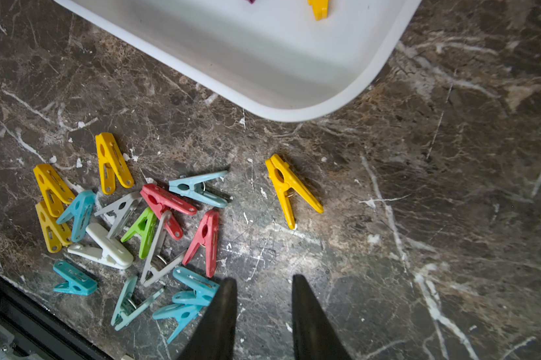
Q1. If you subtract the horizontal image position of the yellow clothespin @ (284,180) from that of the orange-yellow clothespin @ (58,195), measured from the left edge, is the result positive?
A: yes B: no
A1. B

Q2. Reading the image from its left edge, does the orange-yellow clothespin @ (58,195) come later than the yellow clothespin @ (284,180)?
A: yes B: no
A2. B

